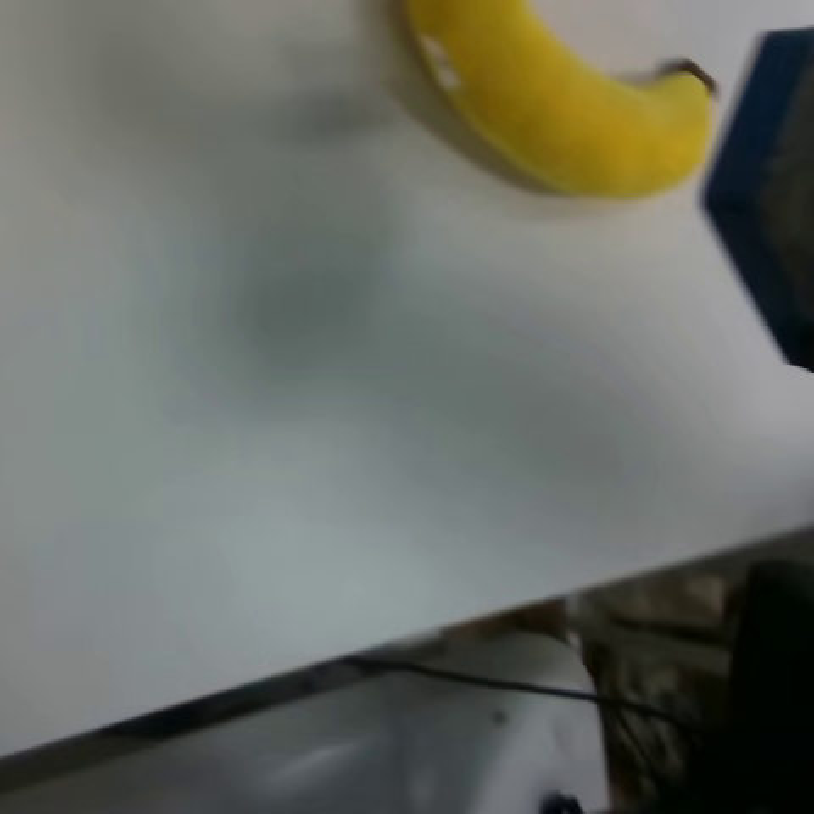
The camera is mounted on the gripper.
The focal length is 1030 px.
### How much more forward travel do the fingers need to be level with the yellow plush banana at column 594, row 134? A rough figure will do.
325 millimeters

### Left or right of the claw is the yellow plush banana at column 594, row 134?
Right

